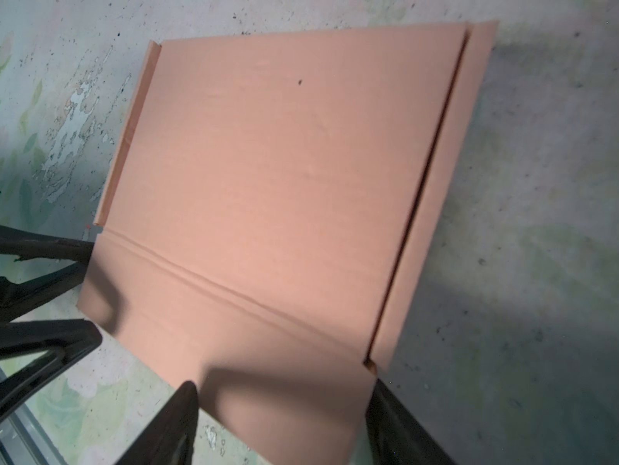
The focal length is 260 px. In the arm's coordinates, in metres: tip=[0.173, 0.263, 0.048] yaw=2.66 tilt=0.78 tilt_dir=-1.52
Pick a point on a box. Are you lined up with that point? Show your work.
Box: at (284, 160)
Spot straight below the gripper: (273, 393)
Gap right in the picture ~ 0.010 m
Gap up in the picture ~ 0.078 m
Picture right, in the arm's axes = (cos(yaw), sin(yaw)) = (cos(2.66), sin(2.66)) = (-0.886, 0.463)
Picture up, in the arm's axes = (-sin(yaw), cos(yaw)) = (-0.463, -0.886)
Move = gap right * picture right + gap up * picture up = 0.010 * (-0.886, 0.463) + 0.078 * (-0.463, -0.886) = (-0.045, -0.064) m
Goal = tip + move = (0.173, 0.263) + (-0.045, -0.064) = (0.128, 0.199) m
Distance to move = sqrt((-0.045)**2 + (-0.064)**2) = 0.078 m
Lined up (within 0.02 m)? 0.078 >= 0.02, so no
